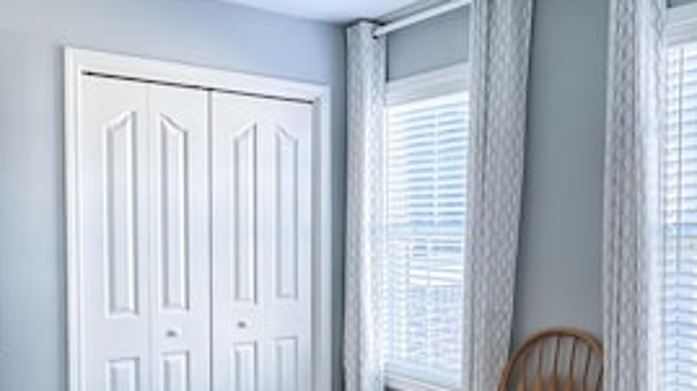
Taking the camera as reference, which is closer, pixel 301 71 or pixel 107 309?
pixel 107 309

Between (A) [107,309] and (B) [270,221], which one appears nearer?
(A) [107,309]

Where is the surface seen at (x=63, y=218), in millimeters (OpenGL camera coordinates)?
(-1180, -100, -2913)

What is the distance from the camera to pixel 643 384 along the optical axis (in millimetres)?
2446

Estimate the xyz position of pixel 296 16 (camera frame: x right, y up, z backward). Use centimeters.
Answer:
(-27, 91, -372)

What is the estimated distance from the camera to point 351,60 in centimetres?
385

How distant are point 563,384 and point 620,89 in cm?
117

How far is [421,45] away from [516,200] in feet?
3.42

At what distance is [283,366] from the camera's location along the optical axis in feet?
11.9

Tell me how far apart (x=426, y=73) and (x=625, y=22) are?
1171mm

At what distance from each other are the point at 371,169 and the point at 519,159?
0.94 meters

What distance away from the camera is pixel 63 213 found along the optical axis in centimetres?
291

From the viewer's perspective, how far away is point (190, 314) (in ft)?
10.8

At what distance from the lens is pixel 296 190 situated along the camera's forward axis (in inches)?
146

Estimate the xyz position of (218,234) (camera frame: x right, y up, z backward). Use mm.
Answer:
(-629, -192, -3418)

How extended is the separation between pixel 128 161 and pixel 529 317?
187 centimetres

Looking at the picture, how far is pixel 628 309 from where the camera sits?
98.5 inches

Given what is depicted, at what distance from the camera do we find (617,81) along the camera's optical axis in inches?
102

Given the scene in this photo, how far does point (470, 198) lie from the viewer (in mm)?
3176

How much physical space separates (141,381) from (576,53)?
7.59 ft
